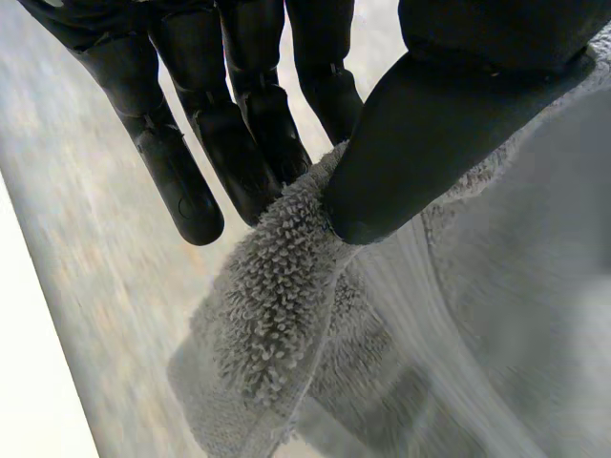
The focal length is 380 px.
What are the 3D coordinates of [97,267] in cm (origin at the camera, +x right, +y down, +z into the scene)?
(-33.6, 5.7, 59.9)

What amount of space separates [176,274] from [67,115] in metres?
0.342

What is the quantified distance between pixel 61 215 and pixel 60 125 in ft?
0.515

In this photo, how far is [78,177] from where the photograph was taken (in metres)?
0.623

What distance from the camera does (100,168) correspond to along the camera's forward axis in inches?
24.46

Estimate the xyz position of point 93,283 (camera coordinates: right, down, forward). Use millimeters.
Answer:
(-341, 83, 596)

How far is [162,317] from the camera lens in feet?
1.886

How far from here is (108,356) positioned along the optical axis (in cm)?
56.6

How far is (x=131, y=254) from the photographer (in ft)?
1.955

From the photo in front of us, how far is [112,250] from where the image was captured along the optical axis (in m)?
0.601

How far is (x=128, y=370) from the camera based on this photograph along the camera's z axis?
555 millimetres

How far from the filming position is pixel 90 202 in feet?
2.020

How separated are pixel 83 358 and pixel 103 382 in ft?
0.158

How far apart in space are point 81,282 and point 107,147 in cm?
22.8

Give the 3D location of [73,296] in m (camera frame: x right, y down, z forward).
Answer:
(-0.374, 0.103, 0.596)

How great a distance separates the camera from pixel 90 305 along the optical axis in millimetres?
591
